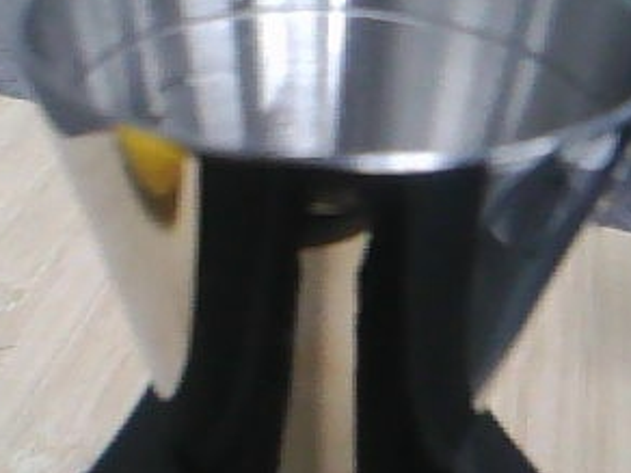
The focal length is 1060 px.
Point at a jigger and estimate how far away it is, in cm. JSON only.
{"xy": [346, 130], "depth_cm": 11.2}
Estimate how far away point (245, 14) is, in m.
0.107
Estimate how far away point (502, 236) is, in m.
0.068
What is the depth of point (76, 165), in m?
0.074
